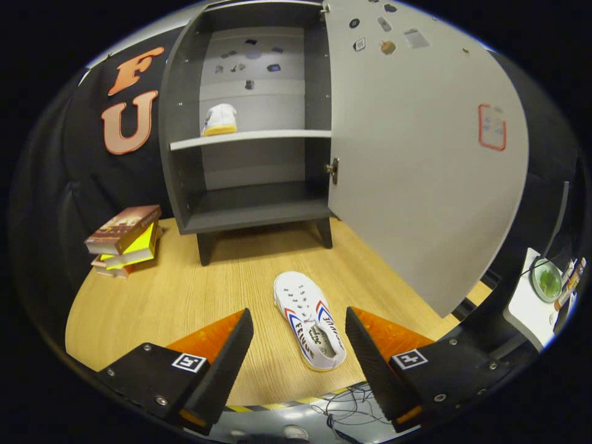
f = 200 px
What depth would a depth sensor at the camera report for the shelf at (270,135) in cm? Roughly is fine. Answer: That's 34 centimeters.
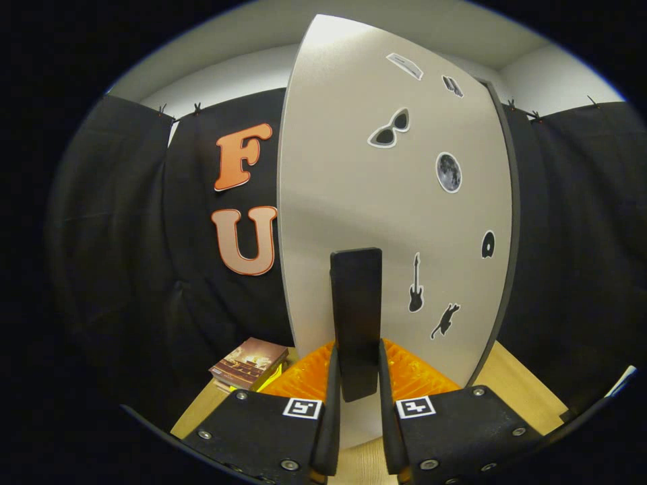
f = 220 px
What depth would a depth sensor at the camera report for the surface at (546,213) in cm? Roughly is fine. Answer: That's 59 centimeters.
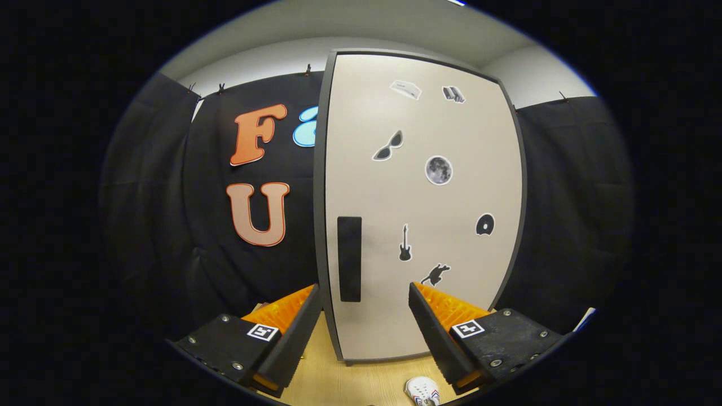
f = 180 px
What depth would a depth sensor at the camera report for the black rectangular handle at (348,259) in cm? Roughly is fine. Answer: That's 24 centimeters.
